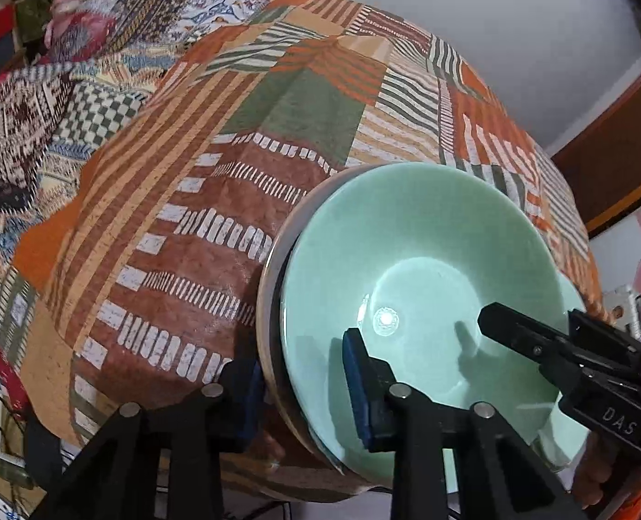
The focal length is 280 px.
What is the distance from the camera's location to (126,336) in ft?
0.375

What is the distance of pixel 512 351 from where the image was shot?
13.3cm

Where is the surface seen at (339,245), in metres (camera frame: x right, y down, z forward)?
(0.008, -0.006, 0.125)

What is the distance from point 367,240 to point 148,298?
0.115 meters

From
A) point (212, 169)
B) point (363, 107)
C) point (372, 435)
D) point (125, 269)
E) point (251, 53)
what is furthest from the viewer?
point (251, 53)

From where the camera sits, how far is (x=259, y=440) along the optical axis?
4.10 inches

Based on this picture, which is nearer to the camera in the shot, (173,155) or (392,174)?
(392,174)

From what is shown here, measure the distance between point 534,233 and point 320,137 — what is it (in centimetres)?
15.6

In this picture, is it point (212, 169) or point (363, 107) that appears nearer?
point (212, 169)

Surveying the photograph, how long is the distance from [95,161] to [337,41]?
321 mm

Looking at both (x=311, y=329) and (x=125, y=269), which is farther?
(x=125, y=269)

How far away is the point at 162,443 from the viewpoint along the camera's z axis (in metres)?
0.058

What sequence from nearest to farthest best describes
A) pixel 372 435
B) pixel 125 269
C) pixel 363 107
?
pixel 372 435, pixel 125 269, pixel 363 107

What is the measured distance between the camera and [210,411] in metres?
0.067

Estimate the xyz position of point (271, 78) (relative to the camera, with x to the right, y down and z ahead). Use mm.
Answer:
(-44, -170, 222)

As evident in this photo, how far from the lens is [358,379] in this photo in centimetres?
8.5

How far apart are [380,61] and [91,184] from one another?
350mm

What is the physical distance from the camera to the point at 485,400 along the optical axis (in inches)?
4.96

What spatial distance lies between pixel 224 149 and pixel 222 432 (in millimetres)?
173

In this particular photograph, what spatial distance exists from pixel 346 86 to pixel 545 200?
0.323 meters

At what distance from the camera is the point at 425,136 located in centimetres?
24.9

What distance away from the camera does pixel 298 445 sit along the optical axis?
10.7 cm

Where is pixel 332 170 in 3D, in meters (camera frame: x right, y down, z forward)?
(0.008, -0.060, 0.184)
